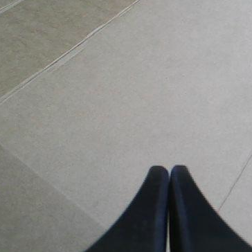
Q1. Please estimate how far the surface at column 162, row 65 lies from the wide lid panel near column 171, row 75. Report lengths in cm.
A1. Somewhere around 1.4 cm.

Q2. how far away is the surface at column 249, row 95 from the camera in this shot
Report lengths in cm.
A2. Roughly 30.6 cm.

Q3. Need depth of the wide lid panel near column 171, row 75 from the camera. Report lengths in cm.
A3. About 31.7 cm from the camera.

